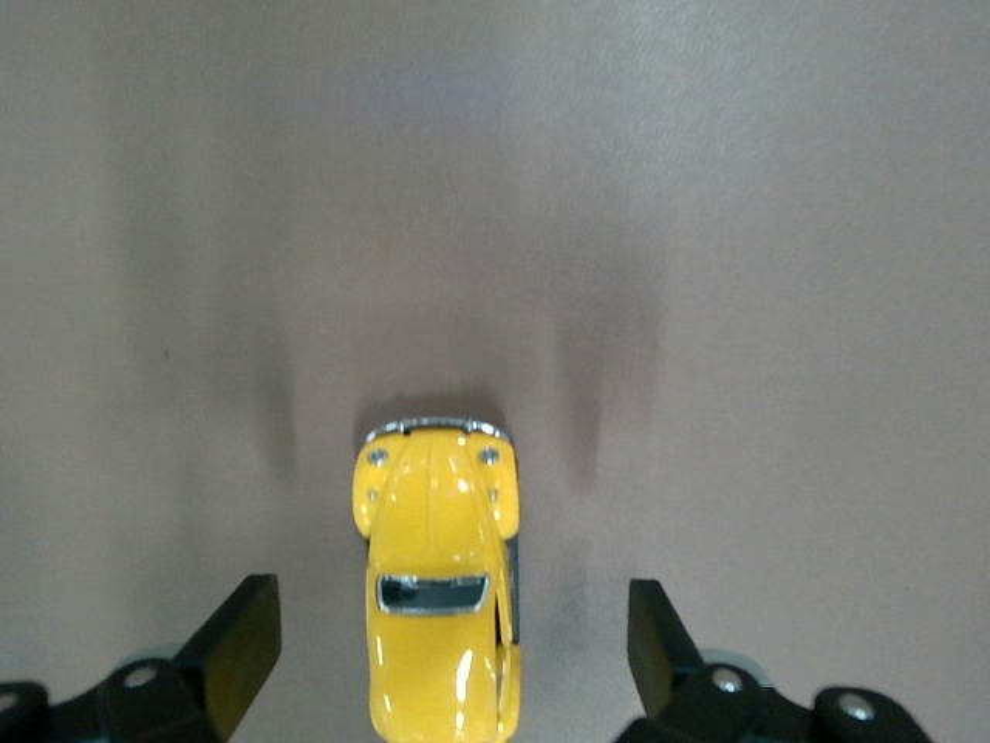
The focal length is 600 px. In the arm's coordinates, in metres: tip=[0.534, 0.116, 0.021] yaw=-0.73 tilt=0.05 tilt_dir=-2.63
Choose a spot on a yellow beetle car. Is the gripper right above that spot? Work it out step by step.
Yellow beetle car: pixel (435, 499)
Where the gripper would land: (459, 591)
Error right in the image ≈ -0.004 m
Error up in the image ≈ 0.031 m
Image right, in the arm's axes = (cos(yaw), sin(yaw)) = (cos(-0.73), sin(-0.73)) = (0.745, -0.667)
Image up, in the arm's axes = (-sin(yaw), cos(yaw)) = (0.667, 0.745)
Move = error right × image right + error up × image up = -0.004 × (0.745, -0.667) + 0.031 × (0.667, 0.745) = (0.018, 0.026) m
Target = tip + move = (0.534, 0.116) + (0.018, 0.026) = (0.552, 0.142) m
Length of the move = √(0.018² + 0.026²) = 0.032 m
Lined up (within 0.02 m)? 0.032 ≥ 0.02, so no
